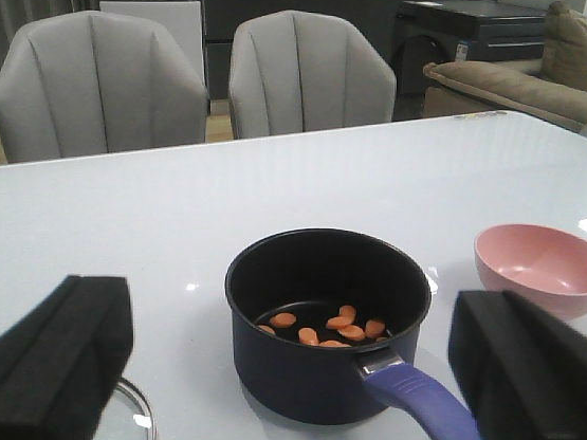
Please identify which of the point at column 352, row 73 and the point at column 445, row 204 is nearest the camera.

The point at column 445, row 204 is nearer the lens.

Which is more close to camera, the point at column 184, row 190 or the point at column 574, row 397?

The point at column 574, row 397 is closer.

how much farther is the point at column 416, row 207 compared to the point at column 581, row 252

18.2cm farther.

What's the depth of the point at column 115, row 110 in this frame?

Close to 130.2cm.

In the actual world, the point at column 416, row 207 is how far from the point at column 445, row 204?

4.8cm

